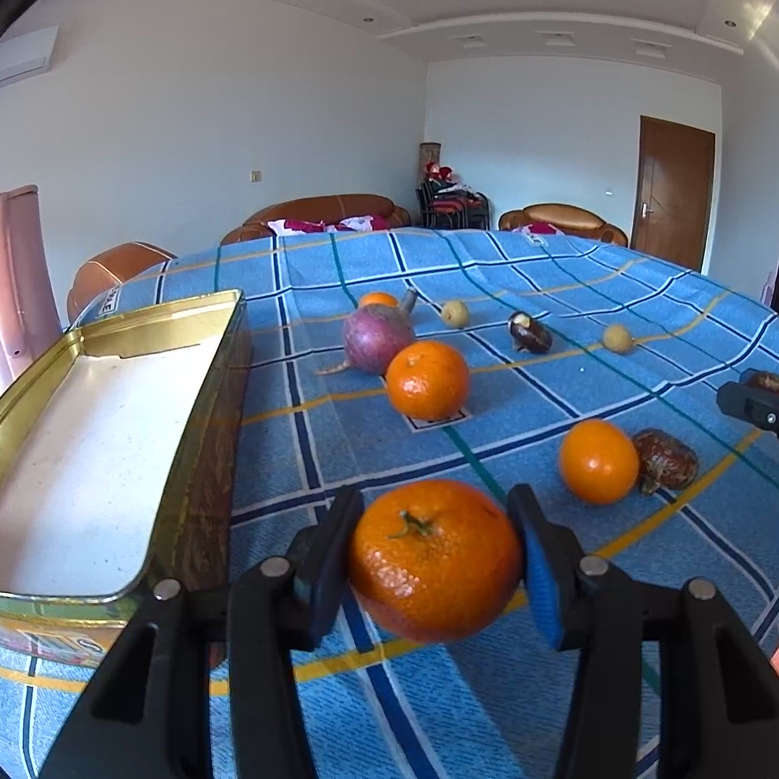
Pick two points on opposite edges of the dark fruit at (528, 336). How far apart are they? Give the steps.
True size ≈ 3.9 cm
Opposite edges: (507, 320), (548, 351)
Size in the image = √((548 - 507)² + (351 - 320)²) = 51 px
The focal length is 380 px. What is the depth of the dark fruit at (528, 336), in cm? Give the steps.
Depth = focal length × true size / size in the image = 380 × 3.9 / 51 = 29.1 cm
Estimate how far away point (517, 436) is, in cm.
20.2
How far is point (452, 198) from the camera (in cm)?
360.8
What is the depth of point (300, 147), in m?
2.522
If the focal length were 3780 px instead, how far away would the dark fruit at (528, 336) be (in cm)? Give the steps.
Depth = focal length × true size / size in the image = 3780 × 3.9 / 51 = 289.1 cm
